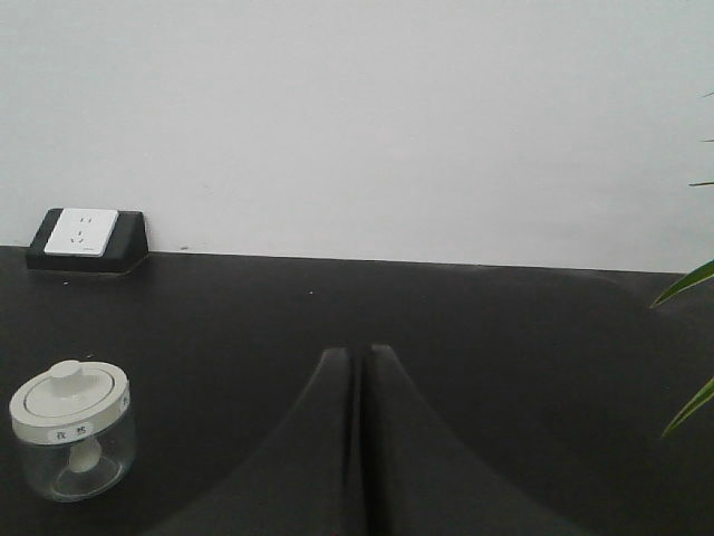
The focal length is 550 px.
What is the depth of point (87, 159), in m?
0.846
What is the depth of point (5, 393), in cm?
54.5
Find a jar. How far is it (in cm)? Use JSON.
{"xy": [73, 429], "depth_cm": 38.7}
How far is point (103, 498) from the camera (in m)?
0.427
